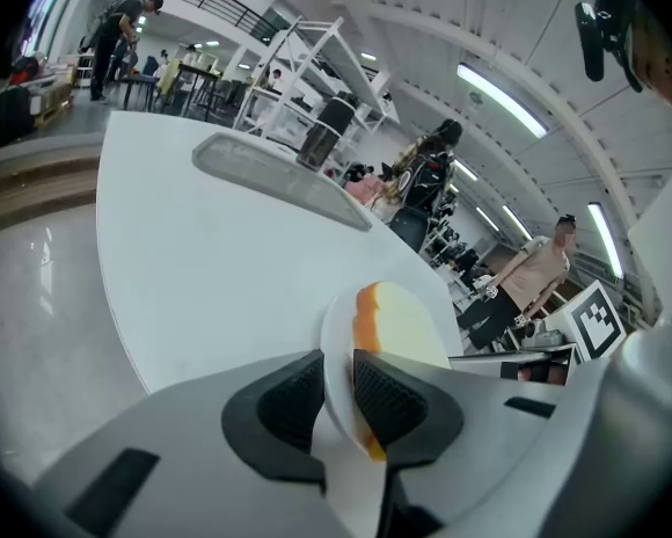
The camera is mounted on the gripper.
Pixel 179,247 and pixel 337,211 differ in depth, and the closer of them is pixel 179,247.
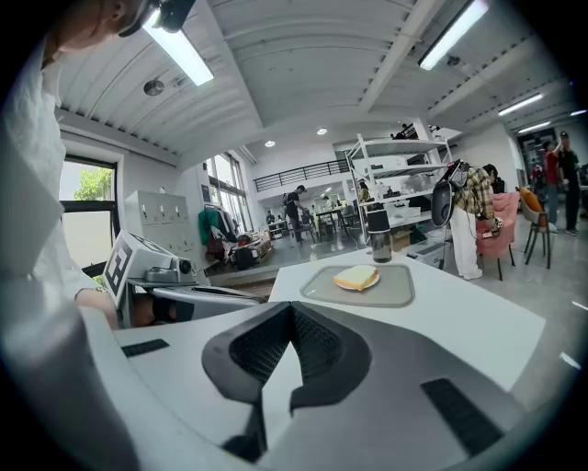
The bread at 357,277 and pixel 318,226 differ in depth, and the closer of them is the bread at 357,277.
